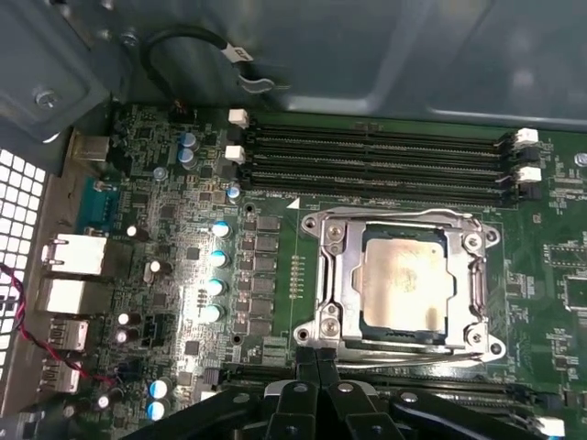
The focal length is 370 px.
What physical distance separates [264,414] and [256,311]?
2.83 inches

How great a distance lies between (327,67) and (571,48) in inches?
3.86

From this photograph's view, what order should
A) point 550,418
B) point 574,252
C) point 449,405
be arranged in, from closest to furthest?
point 449,405, point 550,418, point 574,252

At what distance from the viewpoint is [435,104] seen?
189 millimetres

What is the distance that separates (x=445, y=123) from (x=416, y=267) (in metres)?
0.08

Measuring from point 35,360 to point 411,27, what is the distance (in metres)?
0.21

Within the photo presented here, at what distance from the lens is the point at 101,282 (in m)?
0.17

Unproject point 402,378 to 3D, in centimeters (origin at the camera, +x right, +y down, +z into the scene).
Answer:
(5.3, 7.3, 17.2)

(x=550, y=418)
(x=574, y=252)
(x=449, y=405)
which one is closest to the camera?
(x=449, y=405)

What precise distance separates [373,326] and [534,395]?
7.6 centimetres

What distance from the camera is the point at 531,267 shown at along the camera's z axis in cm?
18.5

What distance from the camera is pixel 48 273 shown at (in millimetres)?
156

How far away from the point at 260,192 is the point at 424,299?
0.10 m

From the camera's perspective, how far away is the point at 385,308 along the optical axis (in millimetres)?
173

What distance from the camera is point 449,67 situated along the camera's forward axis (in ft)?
0.52

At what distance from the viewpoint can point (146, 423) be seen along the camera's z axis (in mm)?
168

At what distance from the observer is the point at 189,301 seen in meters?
0.18

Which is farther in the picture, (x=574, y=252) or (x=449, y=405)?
(x=574, y=252)

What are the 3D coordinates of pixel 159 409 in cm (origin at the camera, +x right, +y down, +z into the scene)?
(-6.0, 8.4, 16.3)

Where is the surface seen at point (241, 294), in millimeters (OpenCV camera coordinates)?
(-25, 35, 181)

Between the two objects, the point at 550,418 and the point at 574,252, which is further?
the point at 574,252

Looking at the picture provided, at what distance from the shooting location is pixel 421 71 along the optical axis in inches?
6.47
